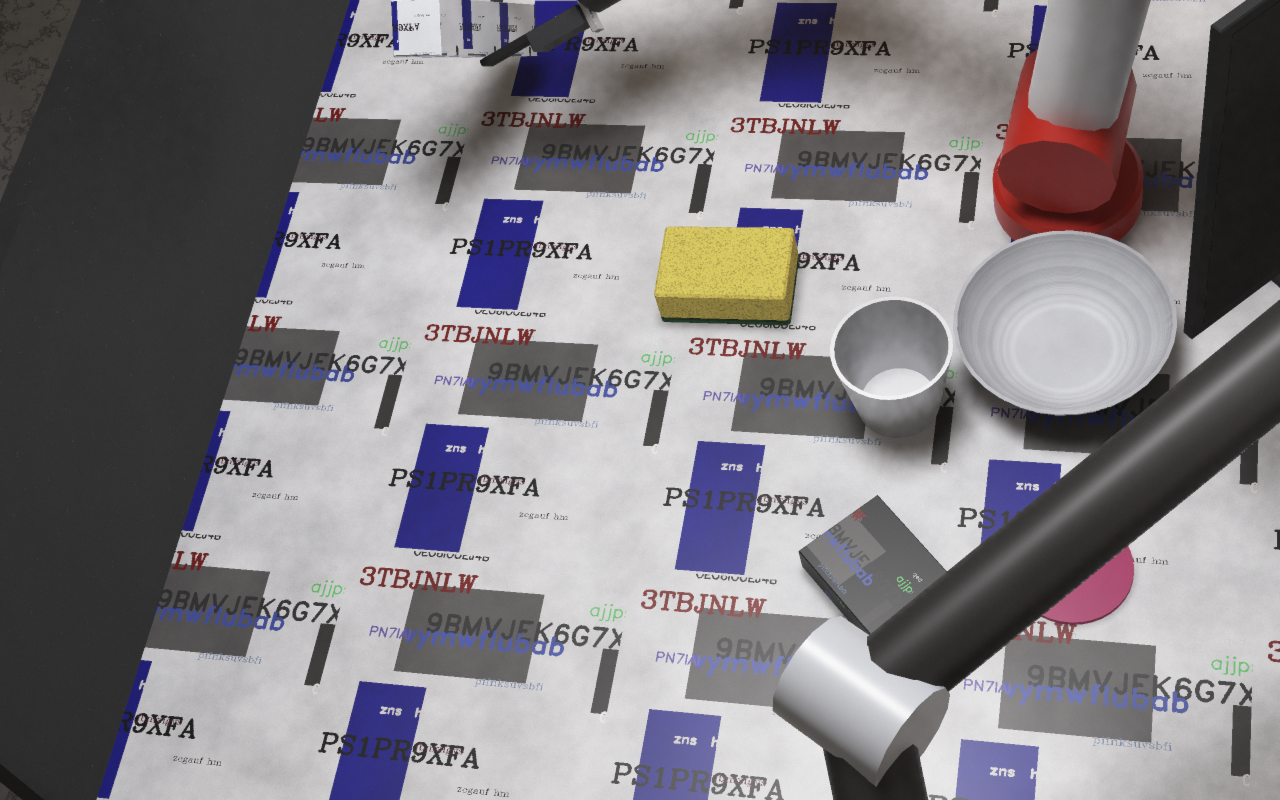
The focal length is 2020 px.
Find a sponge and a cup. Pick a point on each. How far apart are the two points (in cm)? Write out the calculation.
Sponge: at (727, 275), depth ≈ 157.5 cm
Cup: at (893, 363), depth ≈ 154.2 cm
Difference in the image plane ≈ 14.3 cm
Depth difference = 157.5 − 154.2 = 3.3 cm
Distance = √(difference in the image plane² + depth difference²) = √(14.3² + 3.3²) = 14.7 cm
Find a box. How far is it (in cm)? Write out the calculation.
Position in the image: (870, 565)
Edges: (829, 596), (909, 531)
Span in the image = √((909 − 829)² + (596 − 531)²) = 103 px
True span ≈ 7.5 cm
Depth = focal length × true span ÷ span in the image = 2020 × 7.5 ÷ 103 = 147.1 cm
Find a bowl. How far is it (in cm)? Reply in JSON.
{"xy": [1065, 322], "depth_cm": 154.0}
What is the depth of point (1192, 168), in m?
1.60
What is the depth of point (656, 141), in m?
1.71
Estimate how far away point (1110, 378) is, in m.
1.51
